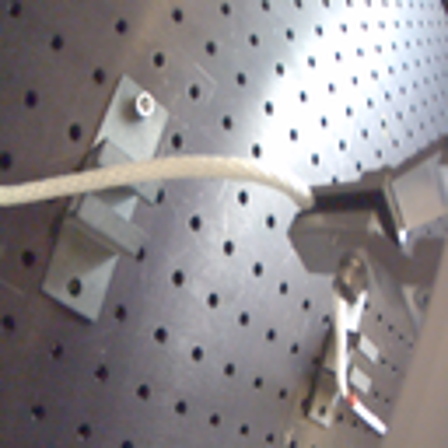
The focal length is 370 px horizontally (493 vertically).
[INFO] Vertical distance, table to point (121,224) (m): 0.027
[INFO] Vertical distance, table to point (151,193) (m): 0.028
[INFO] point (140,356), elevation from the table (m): 0.000
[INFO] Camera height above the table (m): 0.167
